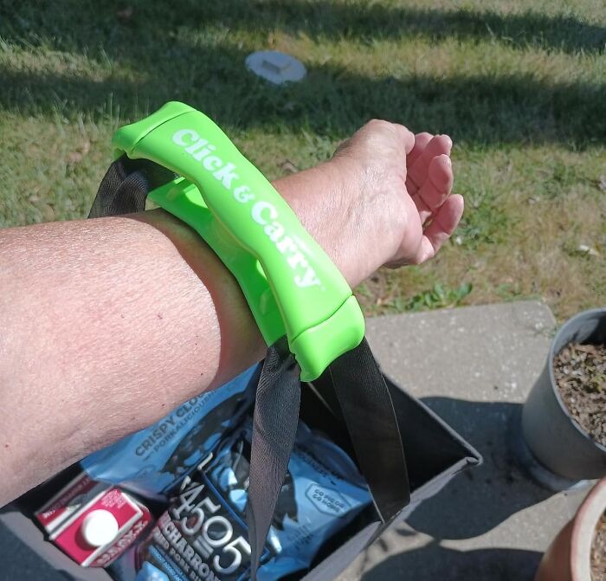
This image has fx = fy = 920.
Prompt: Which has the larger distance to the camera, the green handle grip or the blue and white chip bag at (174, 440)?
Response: blue and white chip bag

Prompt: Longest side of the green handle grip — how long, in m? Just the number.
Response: 0.187

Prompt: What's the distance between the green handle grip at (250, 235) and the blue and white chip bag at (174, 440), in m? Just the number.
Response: 0.229

